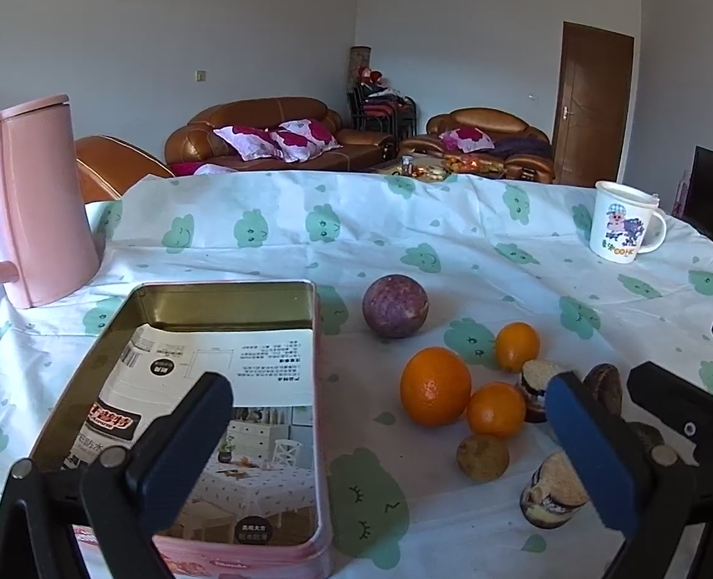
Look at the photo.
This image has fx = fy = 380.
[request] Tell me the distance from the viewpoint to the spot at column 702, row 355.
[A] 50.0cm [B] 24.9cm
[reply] B
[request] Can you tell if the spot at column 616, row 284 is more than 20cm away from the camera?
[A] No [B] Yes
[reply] B
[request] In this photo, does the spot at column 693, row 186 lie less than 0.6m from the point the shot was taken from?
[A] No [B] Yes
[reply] A
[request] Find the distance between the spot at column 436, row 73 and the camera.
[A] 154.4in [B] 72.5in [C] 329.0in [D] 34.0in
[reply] A
